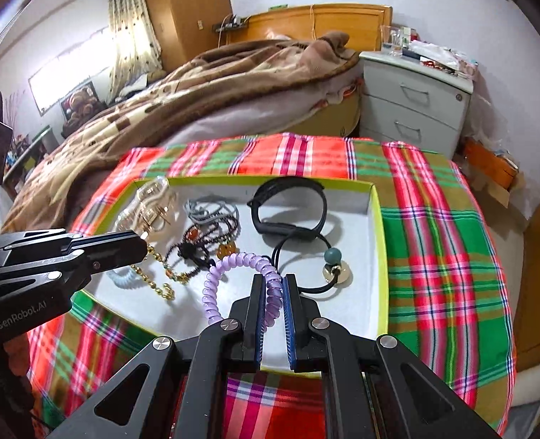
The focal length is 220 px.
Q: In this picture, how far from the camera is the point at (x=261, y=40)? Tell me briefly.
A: The camera sees the point at (x=261, y=40) at a depth of 96.5 cm.
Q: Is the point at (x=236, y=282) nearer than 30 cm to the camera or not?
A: yep
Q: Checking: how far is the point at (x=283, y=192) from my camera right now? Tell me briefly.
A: The point at (x=283, y=192) has a depth from the camera of 19.4 cm.
